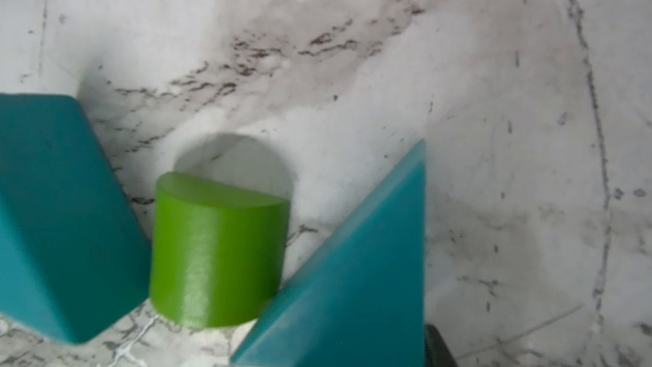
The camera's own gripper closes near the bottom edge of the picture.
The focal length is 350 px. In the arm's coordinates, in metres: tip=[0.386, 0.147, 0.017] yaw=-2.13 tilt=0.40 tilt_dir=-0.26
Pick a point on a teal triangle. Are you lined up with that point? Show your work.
Teal triangle: at (352, 302)
Where the gripper would land: (380, 343)
Error right in the picture ≈ -0.002 m
Error up in the picture ≈ 0.026 m
Picture right, in the arm's axes = (cos(yaw), sin(yaw)) = (cos(-2.13), sin(-2.13)) = (-0.531, -0.848)
Picture up, in the arm's axes = (-sin(yaw), cos(yaw)) = (0.848, -0.531)
Move = error right × picture right + error up × picture up = -0.002 × (-0.531, -0.848) + 0.026 × (0.848, -0.531) = (0.023, -0.012) m
Goal = tip + move = (0.386, 0.147) + (0.023, -0.012) = (0.409, 0.135) m
Distance to move = √(0.023² + (-0.012)²) = 0.026 m
Lined up (within 0.02 m)? 0.026 ≥ 0.02, so no
